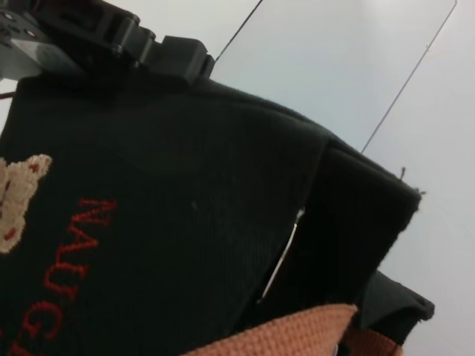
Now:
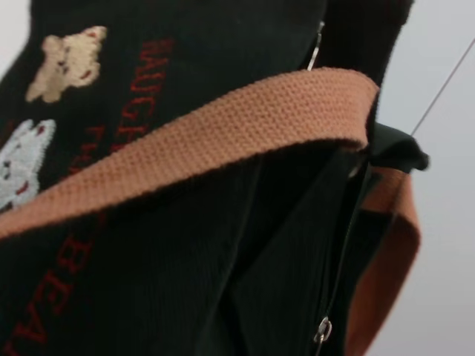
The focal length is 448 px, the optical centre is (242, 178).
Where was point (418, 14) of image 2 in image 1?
[328, 103]
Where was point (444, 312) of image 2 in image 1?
out of view
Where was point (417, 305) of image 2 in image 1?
out of view
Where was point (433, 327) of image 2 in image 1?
out of view
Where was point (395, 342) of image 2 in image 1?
out of view
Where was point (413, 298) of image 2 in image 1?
out of view
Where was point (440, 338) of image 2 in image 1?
out of view
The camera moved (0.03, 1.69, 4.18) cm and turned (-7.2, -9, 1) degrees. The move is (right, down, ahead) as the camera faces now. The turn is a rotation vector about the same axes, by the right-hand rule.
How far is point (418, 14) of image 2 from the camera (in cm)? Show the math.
Match in image 1: (328, 103)
Lens distortion: small
Corrected for the turn = (328, 103) rotated by (7.2, 9, -1) degrees = (406, 36)
Shift in y = 36 - 14 = 22 px
Pixels from centre = 36 - 178 = -142 px
Depth = (focal length × move down - pixels from centre × move ahead) / shift = (448 × 1.69 - (-142) × 4.18) / 22 = (757.12 - (-593.56)) / 22 = 1350.68 / 22 = 61.4 cm
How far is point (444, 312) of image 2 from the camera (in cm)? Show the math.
Match in image 1: out of view, so can't triangulate
Depth ≈ 48.0 cm
